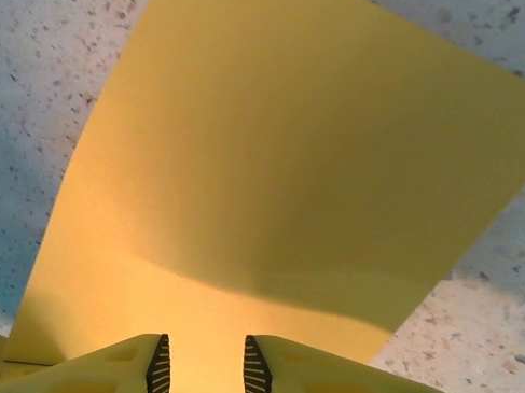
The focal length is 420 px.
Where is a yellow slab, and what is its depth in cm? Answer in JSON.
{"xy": [291, 158], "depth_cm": 11.5}
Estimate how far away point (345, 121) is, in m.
0.11
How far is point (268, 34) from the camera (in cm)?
11.1
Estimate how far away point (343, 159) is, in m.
0.11
